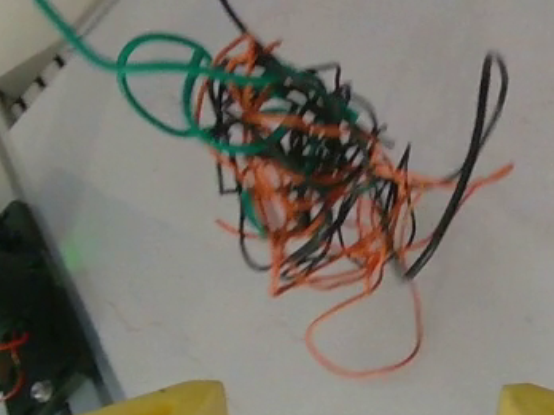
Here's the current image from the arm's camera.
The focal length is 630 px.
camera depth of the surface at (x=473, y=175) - 30.7 cm.
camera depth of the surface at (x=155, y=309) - 40.6 cm.
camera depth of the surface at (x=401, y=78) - 36.1 cm.
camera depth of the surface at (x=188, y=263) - 40.6 cm.
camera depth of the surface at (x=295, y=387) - 32.2 cm.
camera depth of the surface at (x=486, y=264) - 28.5 cm.
